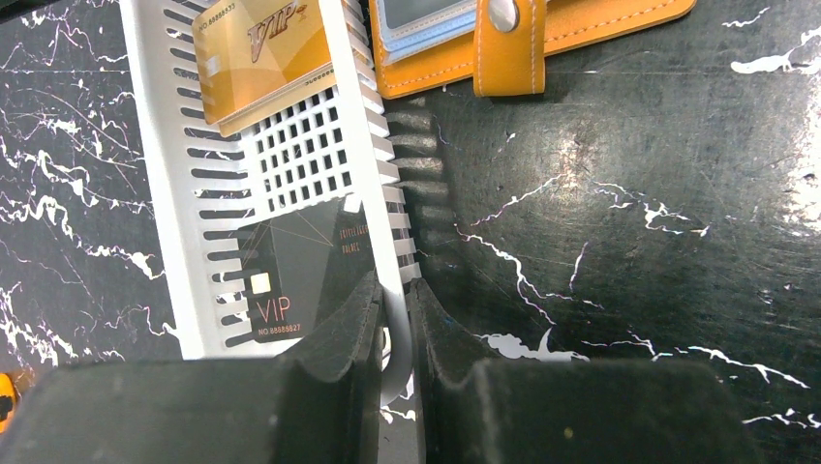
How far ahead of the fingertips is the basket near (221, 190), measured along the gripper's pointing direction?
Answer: About 0.065 m.
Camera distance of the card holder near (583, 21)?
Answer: About 0.124 m.
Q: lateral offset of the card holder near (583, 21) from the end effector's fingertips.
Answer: 0.056 m right.
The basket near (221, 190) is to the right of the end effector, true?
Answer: No.
